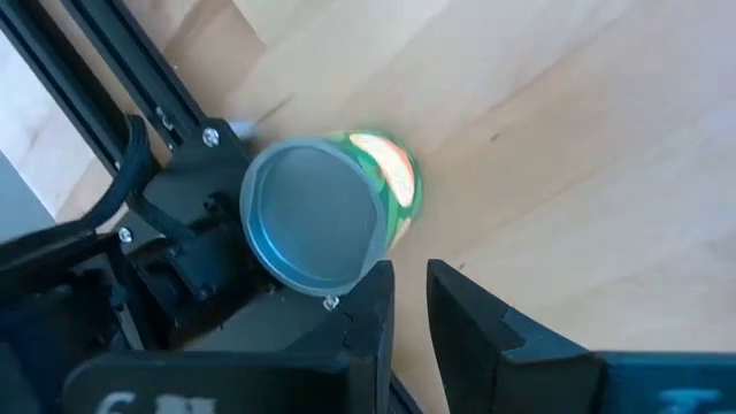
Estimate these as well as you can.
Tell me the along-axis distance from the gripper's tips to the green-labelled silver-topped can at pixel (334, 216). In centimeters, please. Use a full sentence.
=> To be level with the green-labelled silver-topped can at pixel (334, 216), the gripper must still advance 4.7cm.
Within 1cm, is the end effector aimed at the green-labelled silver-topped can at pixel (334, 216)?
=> no
